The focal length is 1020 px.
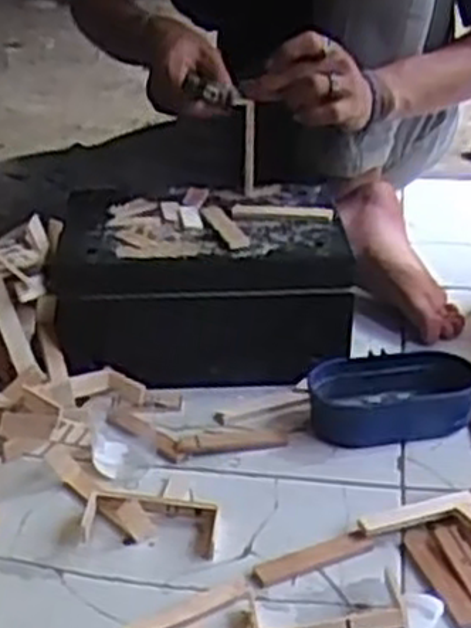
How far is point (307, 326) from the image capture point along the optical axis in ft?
3.18

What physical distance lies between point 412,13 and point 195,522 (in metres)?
0.59

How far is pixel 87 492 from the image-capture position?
834 mm

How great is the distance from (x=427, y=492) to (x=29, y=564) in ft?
1.07

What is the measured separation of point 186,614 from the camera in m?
0.70

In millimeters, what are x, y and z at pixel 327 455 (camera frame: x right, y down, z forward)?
(80, 124, 886)

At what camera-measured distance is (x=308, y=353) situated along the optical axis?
984 mm

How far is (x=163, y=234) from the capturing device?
981 mm

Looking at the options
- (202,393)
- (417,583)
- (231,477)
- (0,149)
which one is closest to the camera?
(417,583)

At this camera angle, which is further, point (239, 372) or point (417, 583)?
point (239, 372)

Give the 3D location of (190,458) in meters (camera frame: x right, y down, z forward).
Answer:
(-0.039, 0.125, 0.872)

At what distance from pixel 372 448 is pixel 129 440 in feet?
0.70

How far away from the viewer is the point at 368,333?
107.2cm

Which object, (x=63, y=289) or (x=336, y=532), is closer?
(x=336, y=532)

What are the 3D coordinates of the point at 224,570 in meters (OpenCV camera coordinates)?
(-0.008, 0.194, 0.752)

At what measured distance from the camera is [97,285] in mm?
927

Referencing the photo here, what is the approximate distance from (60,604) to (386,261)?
1.808 ft

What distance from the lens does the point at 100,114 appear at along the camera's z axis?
7.675ft

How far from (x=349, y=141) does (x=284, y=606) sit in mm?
559

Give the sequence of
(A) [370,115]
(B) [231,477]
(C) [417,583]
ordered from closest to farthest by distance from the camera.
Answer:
1. (C) [417,583]
2. (B) [231,477]
3. (A) [370,115]

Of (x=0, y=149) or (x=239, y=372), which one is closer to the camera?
(x=239, y=372)

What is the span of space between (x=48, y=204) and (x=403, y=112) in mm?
403

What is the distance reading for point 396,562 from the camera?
29.76 inches
